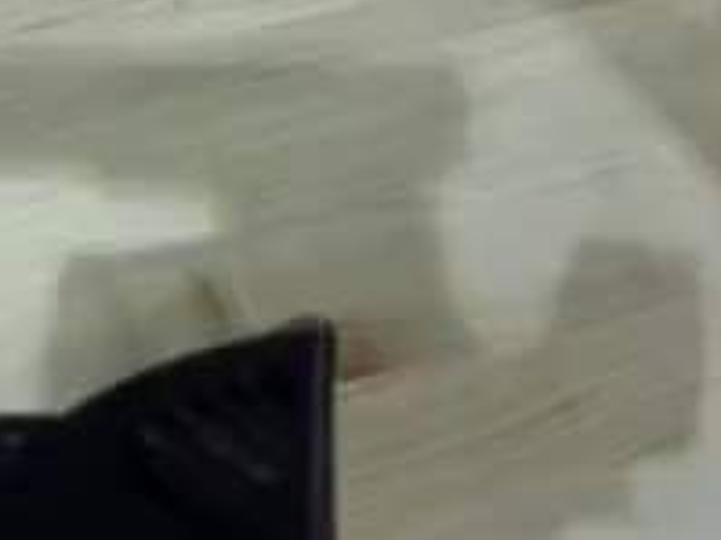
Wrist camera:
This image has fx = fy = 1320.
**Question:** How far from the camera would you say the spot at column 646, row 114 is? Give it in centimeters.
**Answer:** 40.4 cm

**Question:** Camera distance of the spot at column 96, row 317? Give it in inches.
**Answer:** 14.8 in

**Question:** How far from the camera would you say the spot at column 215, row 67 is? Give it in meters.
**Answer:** 0.382 m

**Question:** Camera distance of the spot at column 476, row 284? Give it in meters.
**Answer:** 0.396 m

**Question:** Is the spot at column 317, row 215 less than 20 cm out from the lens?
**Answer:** no

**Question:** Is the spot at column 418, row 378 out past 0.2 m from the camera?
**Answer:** yes

